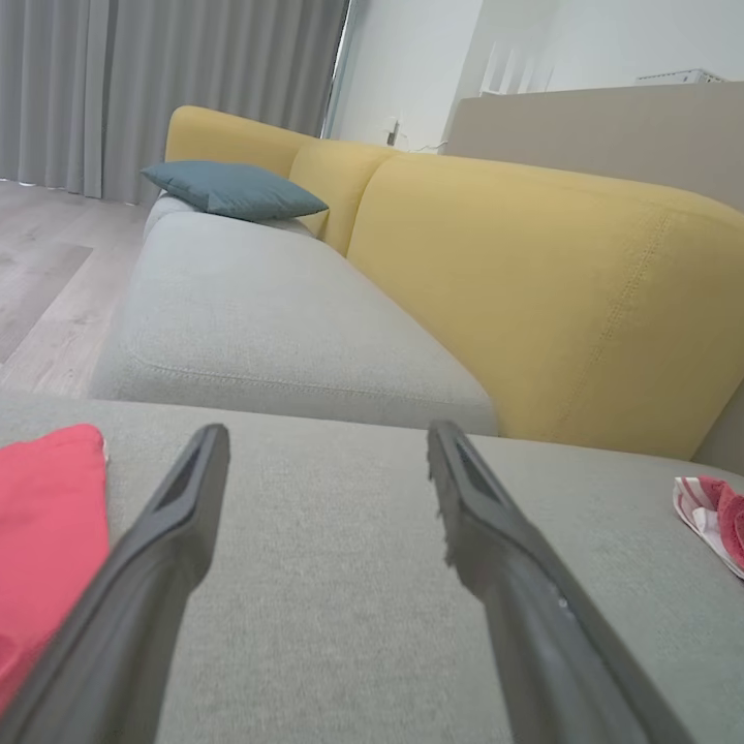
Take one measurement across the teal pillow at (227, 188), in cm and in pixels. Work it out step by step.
True span ≈ 64.8 cm
Endpoints: (142, 172), (326, 207)
Span in pixels = √((326 - 142)² + (207 - 172)²) = 187 px
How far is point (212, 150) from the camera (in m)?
2.602
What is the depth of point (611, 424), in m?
0.708
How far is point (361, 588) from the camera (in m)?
0.284
